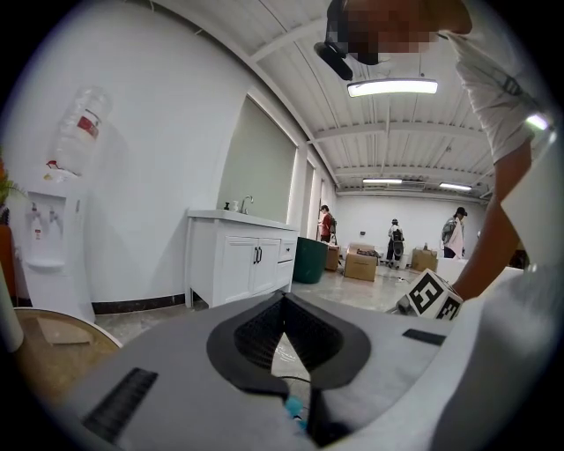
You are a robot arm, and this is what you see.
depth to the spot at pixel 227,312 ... 0.07m
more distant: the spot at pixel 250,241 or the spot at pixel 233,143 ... The spot at pixel 233,143
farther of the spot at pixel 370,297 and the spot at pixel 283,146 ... The spot at pixel 283,146
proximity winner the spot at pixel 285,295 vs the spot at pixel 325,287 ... The spot at pixel 285,295
